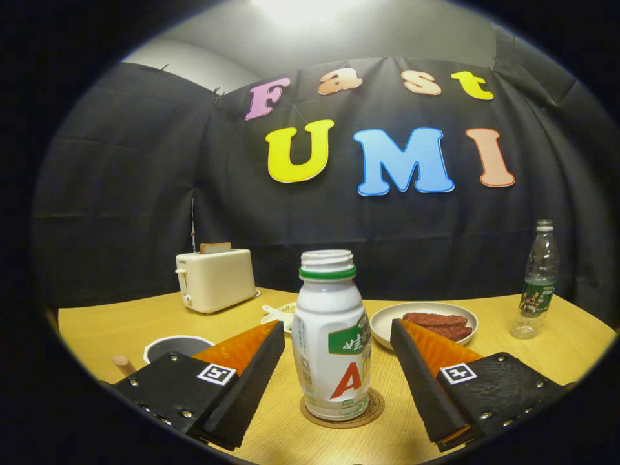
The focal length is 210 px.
distance camera pixel (434, 378)
A. 13 mm B. 58 mm C. 124 mm D. 27 mm
-> B.
Pixel (409, 230) — depth?
A. 128 mm B. 280 mm C. 614 mm
-> C.
From where this photo was taken, how far away is pixel (165, 258)?
A. 425 mm B. 1732 mm C. 3497 mm D. 858 mm
-> D.
How much further away from here is pixel (334, 93) than pixel (426, 382)?
A. 2927 mm B. 1418 mm C. 687 mm D. 333 mm
-> C.
please estimate depth for pixel (394, 262)
A. 633 mm B. 1610 mm C. 1010 mm
-> A.
How far into the scene is pixel (239, 384), counting from the camera?
A. 22 mm B. 111 mm C. 37 mm D. 64 mm
-> D.
What is the true 3D distance from pixel (165, 258) to pixel (239, 384)?
A. 1668 mm B. 1052 mm
-> B.
